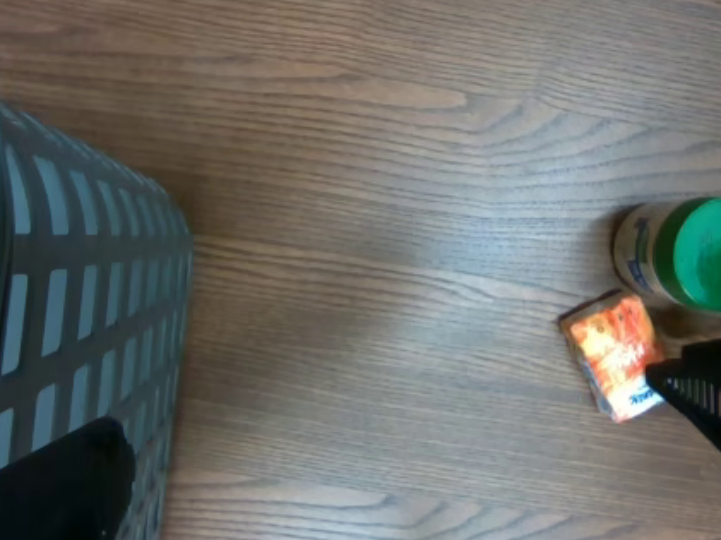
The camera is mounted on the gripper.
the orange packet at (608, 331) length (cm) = 7.9
